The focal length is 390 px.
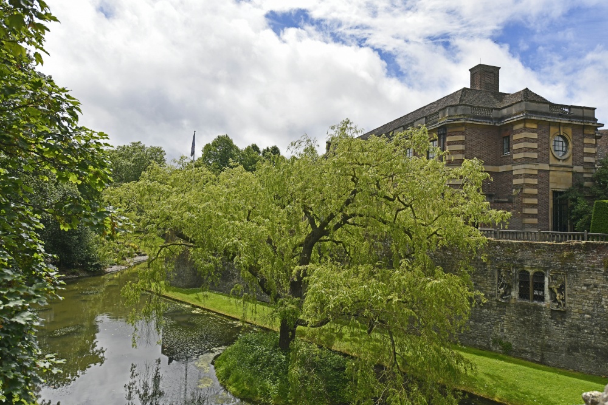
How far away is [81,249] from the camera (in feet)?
115

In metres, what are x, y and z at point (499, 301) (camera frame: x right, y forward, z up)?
(8.89, 17.84, -4.51)

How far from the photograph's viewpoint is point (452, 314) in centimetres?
1195

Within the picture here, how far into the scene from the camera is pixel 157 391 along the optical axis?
14.5 m

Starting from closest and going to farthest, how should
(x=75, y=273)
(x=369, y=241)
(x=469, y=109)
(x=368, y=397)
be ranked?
(x=368, y=397) → (x=369, y=241) → (x=469, y=109) → (x=75, y=273)

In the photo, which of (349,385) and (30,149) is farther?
(349,385)

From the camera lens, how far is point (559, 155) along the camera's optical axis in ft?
83.0

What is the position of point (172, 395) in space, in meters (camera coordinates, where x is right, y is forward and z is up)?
(-4.76, 14.17, -6.99)

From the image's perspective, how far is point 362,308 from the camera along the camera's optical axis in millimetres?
10875

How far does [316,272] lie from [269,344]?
662 cm

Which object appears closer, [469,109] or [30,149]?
[30,149]

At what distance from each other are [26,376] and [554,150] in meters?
28.7

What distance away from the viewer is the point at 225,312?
81.4 ft

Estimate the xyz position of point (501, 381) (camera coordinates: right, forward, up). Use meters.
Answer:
(7.43, 14.77, -6.73)

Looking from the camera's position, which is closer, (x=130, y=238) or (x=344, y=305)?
(x=344, y=305)

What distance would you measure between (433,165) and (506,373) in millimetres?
8904

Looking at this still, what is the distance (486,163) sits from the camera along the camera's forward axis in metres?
26.7

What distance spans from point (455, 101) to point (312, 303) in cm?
2344

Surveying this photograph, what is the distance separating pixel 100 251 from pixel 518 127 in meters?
24.7

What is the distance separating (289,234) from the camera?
15078 millimetres

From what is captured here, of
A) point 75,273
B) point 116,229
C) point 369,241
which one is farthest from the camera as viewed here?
point 75,273

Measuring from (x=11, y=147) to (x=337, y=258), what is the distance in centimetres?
1243

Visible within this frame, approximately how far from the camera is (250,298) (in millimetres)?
14570
